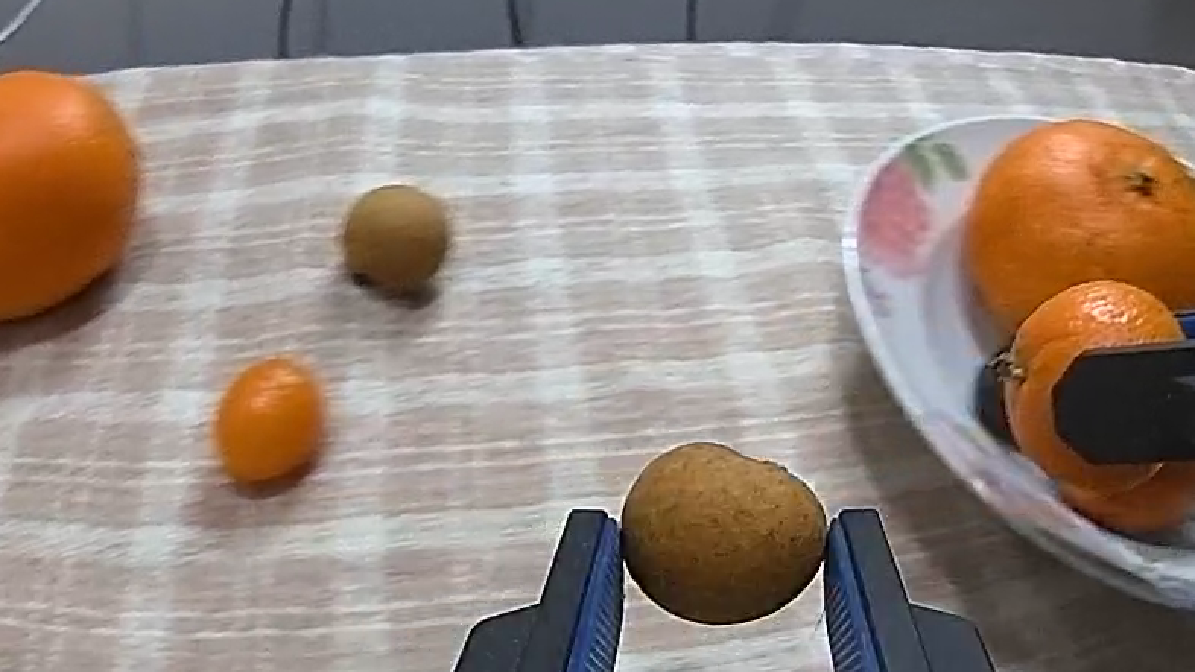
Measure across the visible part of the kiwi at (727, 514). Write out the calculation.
Physical span ≈ 2.3 cm
Opposite edges: (693, 620), (747, 457)
Span in pixels = √((747 - 693)² + (620 - 457)²) = 172 px
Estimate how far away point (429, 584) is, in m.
0.184
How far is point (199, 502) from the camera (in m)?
0.184
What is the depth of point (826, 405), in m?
0.238
